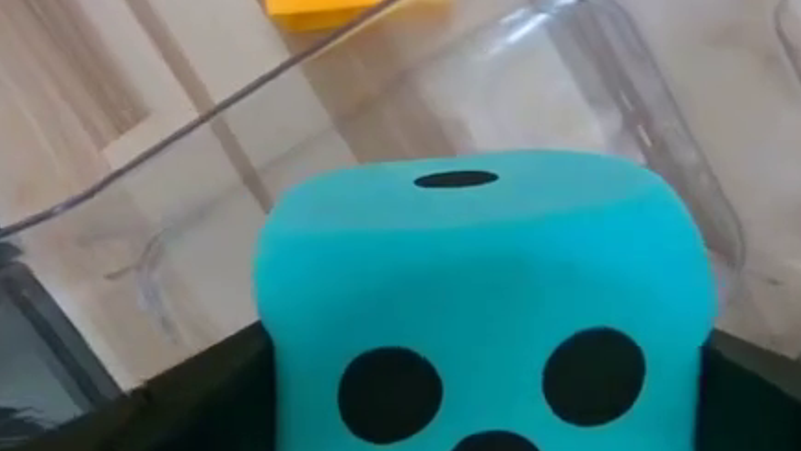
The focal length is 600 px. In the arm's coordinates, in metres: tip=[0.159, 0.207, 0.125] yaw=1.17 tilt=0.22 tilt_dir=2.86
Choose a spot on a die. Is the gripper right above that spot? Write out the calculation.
Die: at (487, 299)
Where the gripper would land: (486, 338)
Error right in the image ≈ -0.001 m
Error up in the image ≈ 0.014 m
Image right, in the arm's axes = (cos(yaw), sin(yaw)) = (cos(1.17), sin(1.17)) = (0.390, 0.921)
Image up, in the arm's axes = (-sin(yaw), cos(yaw)) = (-0.921, 0.390)
Move = error right · image right + error up · image up = -0.001 · (0.390, 0.921) + 0.014 · (-0.921, 0.390) = (-0.013, 0.005) m
Goal = tip + move = (0.159, 0.207) + (-0.013, 0.005) = (0.146, 0.212) m
Distance to move = √((-0.013)² + 0.005²) = 0.014 m
Lined up (within 0.02 m)? 0.014 < 0.02, so yes
